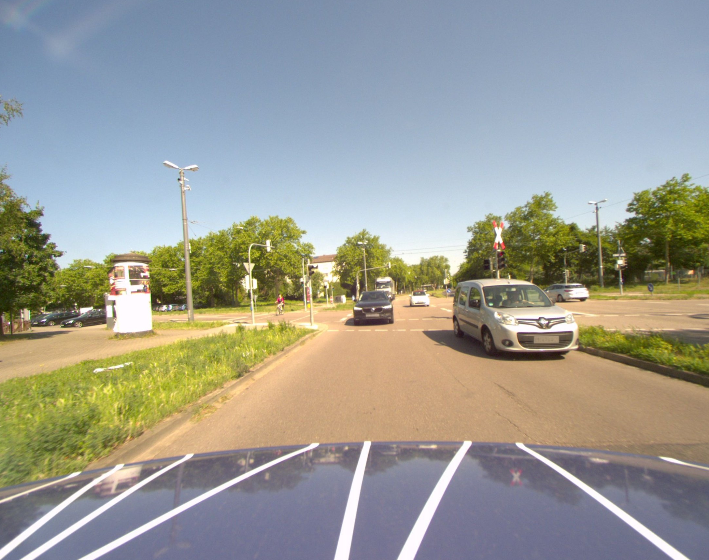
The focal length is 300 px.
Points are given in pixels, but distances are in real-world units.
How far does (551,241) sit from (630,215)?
10.8 meters

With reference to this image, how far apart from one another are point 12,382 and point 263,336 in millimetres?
6072

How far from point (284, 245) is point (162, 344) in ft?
132

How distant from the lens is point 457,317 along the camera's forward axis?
28.7ft

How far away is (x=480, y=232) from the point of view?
55302mm

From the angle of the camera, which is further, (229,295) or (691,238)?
(229,295)

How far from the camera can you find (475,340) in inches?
286

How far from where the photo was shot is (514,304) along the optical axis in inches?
332

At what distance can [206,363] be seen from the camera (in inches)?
277

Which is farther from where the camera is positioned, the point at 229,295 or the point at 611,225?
the point at 229,295

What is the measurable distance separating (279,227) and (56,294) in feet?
109

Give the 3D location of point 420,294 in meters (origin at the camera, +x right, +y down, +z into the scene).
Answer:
(6.34, 1.38, 27.82)

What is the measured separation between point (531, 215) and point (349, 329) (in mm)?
45777

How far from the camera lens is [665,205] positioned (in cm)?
3436

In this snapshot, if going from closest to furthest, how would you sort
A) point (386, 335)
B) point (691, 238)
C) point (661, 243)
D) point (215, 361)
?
point (215, 361)
point (386, 335)
point (691, 238)
point (661, 243)

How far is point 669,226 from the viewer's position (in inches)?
1305

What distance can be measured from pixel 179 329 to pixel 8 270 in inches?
358

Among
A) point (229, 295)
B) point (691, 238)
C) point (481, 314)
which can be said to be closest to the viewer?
point (481, 314)

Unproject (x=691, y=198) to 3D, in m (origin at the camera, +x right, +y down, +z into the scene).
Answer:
(39.60, -9.51, 33.35)

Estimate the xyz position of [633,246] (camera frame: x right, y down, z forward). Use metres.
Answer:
(42.88, -5.09, 43.72)

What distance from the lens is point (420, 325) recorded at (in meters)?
12.9

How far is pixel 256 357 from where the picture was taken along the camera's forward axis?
705 centimetres

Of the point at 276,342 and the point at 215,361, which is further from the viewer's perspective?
the point at 276,342
